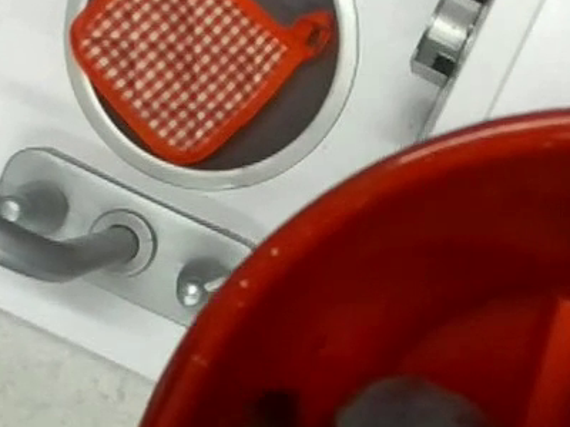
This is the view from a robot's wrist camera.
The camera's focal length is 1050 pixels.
whats closer to the camera point column 453, row 353 or point column 61, row 14
Answer:
point column 453, row 353
camera to point column 50, row 265 distance pls
(in millimetres)
Answer:
488 mm
I'd like the distance from the camera to point column 232, row 172. (in millimetres)
Answer:
620 mm
